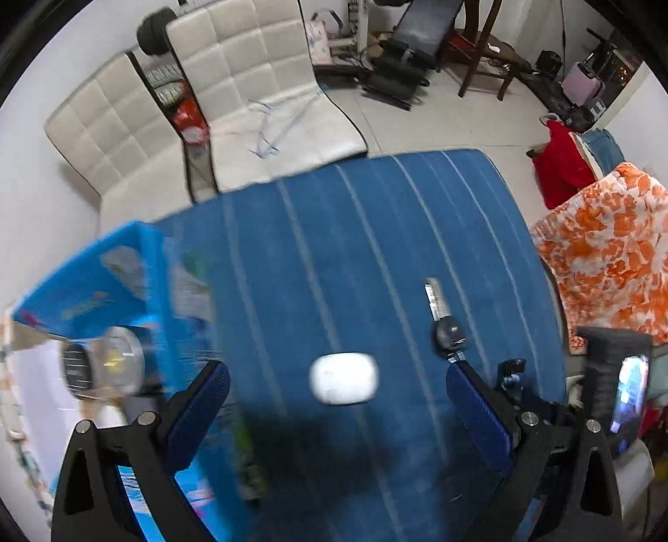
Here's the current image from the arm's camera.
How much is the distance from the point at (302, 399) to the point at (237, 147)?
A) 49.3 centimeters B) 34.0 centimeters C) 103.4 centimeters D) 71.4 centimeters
D) 71.4 centimeters
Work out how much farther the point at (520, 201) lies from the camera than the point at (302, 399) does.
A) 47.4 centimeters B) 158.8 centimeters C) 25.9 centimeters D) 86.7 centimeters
D) 86.7 centimeters
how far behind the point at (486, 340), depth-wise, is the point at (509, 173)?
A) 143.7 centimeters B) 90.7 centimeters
B) 90.7 centimeters
